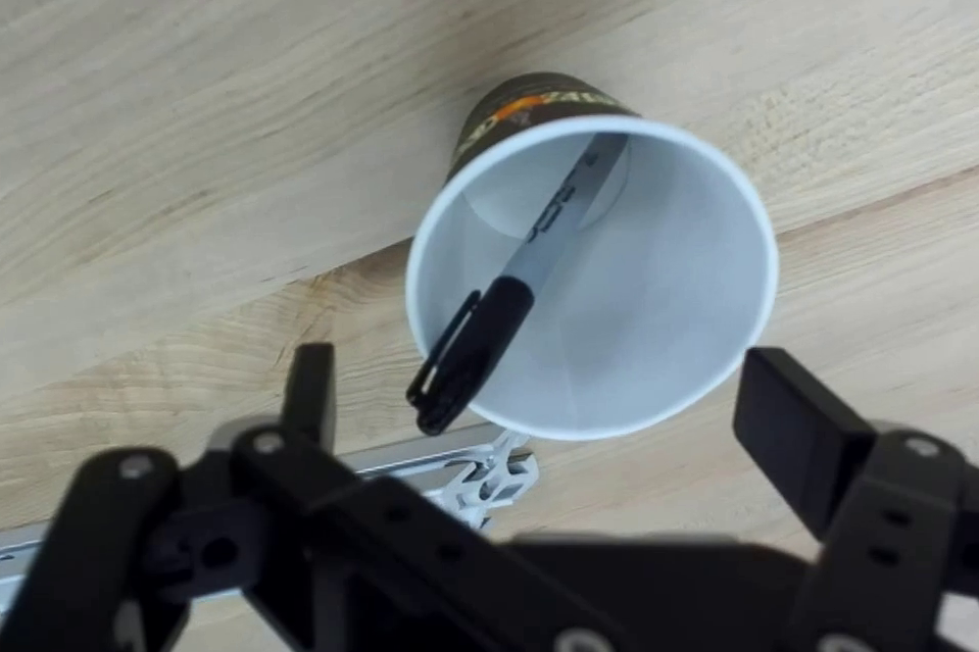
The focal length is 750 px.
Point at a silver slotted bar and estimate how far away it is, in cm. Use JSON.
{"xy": [468, 466], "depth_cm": 31.8}
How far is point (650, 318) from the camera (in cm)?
22.3
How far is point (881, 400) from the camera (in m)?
0.32
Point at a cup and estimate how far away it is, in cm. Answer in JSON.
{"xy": [653, 303], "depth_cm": 22.5}
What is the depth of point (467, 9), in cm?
25.3
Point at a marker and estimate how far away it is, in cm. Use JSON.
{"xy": [472, 344], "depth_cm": 19.2}
